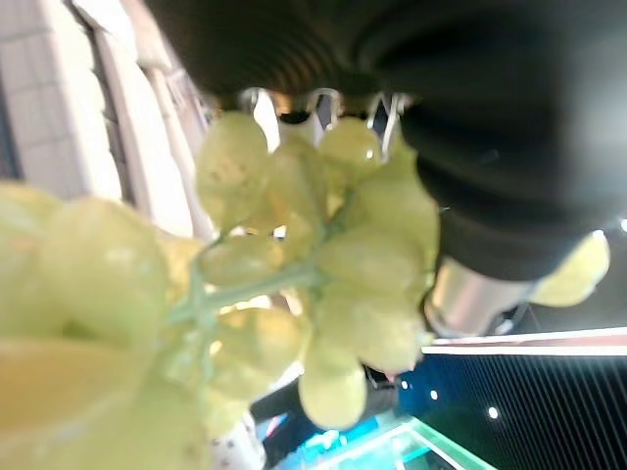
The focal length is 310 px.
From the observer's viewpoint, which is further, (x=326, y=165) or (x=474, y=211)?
(x=326, y=165)

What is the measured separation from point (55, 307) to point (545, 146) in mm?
94

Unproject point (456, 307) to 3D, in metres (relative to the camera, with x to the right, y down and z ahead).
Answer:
(0.037, 0.015, 0.083)

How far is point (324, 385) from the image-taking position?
0.335 feet

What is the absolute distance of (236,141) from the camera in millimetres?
90

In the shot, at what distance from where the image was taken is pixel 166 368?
0.082 m

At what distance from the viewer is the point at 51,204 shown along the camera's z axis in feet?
0.266

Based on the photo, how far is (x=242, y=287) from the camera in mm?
96

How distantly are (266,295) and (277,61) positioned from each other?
2.62 inches

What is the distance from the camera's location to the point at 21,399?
0.057m

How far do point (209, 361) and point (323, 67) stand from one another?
0.086 m

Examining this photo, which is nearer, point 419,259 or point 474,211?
point 474,211

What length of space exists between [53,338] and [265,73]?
0.074 m

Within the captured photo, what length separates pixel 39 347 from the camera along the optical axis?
0.201ft

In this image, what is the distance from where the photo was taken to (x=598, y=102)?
36 millimetres

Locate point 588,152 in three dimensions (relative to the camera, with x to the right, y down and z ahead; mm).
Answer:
(36, -14, 41)
